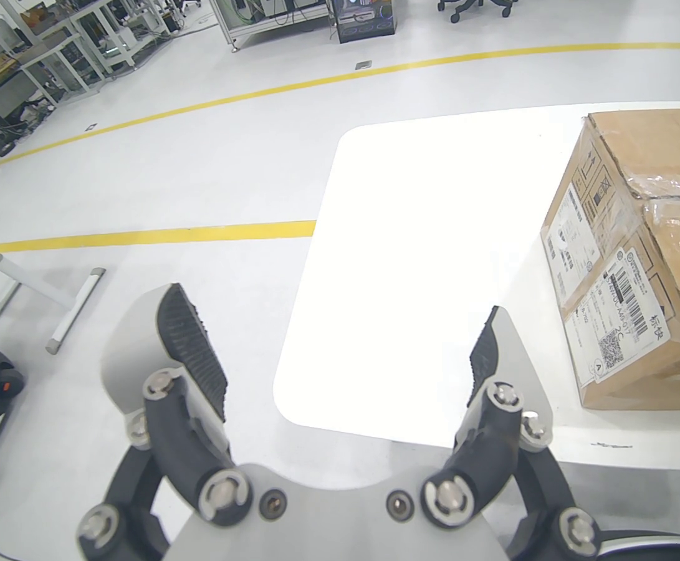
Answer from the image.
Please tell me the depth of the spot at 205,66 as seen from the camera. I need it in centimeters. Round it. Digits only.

301

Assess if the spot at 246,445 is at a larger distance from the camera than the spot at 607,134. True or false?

True.

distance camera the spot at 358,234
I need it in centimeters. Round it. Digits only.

48

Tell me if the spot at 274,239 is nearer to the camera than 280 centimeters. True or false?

True.

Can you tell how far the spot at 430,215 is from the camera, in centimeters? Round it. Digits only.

47

